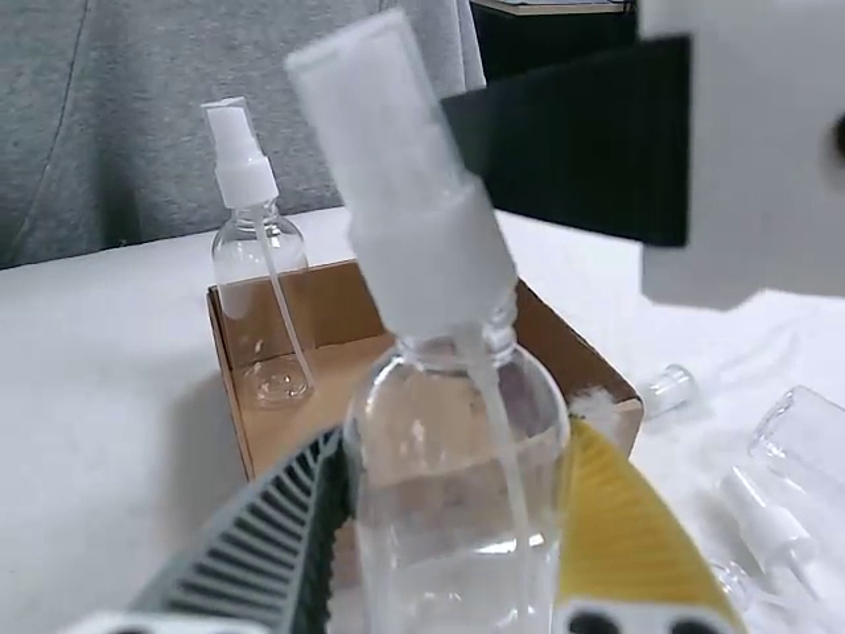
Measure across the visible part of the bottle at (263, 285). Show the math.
Physical span ≈ 14.9 cm
Edge pixels: (236, 98), (280, 403)
Apparent span = √((280 - 236)² + (403 - 98)²) = 308 px
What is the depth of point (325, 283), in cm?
32.3
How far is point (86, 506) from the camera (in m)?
0.257
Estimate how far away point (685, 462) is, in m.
0.281
